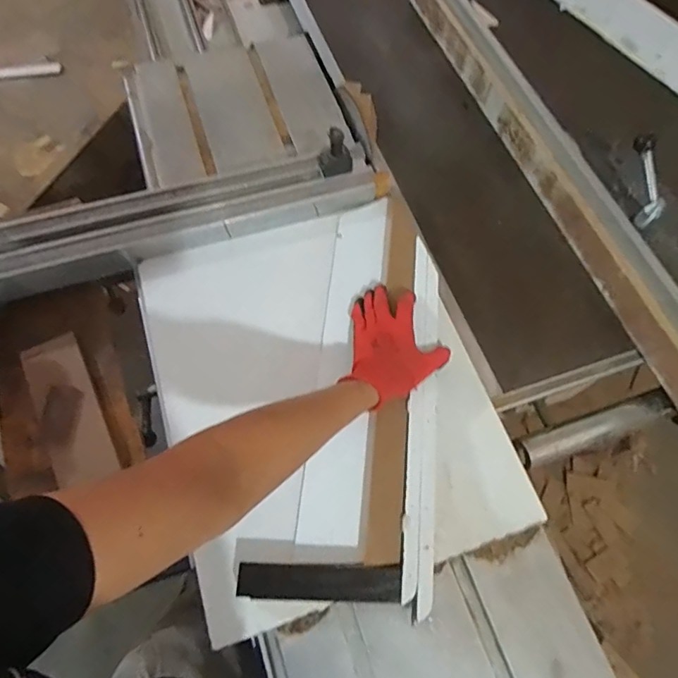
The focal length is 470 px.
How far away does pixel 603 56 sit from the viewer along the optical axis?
1044mm

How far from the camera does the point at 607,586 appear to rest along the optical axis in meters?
1.332

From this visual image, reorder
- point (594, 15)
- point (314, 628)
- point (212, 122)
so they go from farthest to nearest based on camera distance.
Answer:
point (594, 15) → point (212, 122) → point (314, 628)

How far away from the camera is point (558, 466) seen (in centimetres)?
151.1

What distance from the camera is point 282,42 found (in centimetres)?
104.1

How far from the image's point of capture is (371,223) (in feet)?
2.547

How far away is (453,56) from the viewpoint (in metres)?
0.960

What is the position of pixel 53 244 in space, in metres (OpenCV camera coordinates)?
(-0.421, -0.139, 0.697)

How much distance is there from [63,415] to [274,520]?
0.347 metres

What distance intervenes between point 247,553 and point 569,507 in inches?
47.71

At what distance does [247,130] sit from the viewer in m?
0.916

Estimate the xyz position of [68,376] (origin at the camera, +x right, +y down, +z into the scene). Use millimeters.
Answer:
(-394, 54, 689)

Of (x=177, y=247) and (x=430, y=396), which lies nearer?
(x=430, y=396)

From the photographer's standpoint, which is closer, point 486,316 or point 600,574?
point 486,316

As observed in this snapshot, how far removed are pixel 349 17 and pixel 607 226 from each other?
0.720 metres

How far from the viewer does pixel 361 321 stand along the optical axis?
2.206 feet

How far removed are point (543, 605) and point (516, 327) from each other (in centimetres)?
39.0

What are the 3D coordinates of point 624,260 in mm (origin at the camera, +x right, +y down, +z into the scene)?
(441, -122, 731)

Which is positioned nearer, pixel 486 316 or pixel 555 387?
pixel 555 387

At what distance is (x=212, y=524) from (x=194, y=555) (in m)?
0.240

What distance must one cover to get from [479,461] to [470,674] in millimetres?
239

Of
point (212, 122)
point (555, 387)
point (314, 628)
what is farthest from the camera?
point (212, 122)

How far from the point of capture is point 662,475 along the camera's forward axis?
145.2 centimetres
